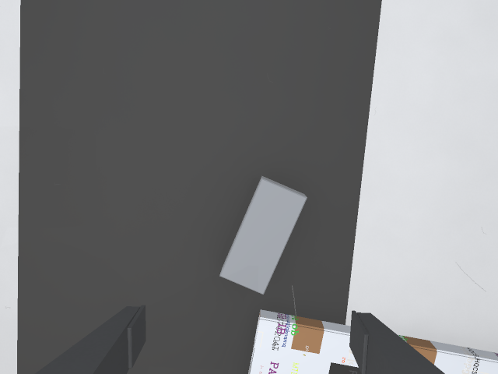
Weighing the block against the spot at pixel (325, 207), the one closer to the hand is the block.
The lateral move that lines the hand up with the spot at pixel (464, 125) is 129 millimetres right.
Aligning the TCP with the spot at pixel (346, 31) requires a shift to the right.
